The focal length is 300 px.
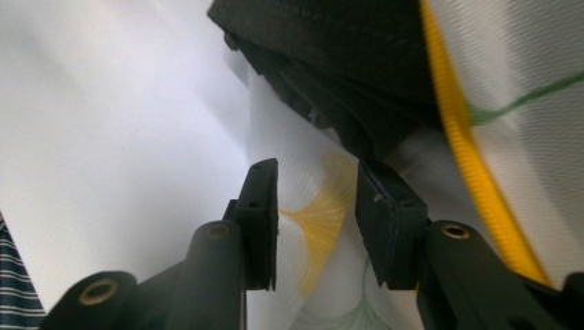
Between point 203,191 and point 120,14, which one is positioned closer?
point 203,191

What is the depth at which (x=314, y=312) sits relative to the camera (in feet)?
0.385

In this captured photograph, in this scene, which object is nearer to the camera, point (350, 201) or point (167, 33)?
point (350, 201)

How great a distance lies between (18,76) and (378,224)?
191 millimetres

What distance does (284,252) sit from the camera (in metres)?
0.123

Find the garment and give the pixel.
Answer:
(329, 41)

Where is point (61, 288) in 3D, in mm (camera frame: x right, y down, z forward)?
(-99, 53, 128)

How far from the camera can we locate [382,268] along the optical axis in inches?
3.03

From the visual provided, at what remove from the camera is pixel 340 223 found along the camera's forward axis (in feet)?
0.405

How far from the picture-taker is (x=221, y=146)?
0.137 metres

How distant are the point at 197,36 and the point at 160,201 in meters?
0.085

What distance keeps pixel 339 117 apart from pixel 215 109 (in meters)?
0.063

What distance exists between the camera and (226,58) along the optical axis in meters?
0.148

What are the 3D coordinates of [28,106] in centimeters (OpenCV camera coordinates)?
(-13.3, -2.9, 15.0)

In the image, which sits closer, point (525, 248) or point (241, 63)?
point (525, 248)

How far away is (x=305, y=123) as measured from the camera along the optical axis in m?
0.136

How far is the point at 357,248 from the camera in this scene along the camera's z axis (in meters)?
0.121

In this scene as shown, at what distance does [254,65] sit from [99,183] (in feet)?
0.294

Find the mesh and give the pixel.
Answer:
(524,61)
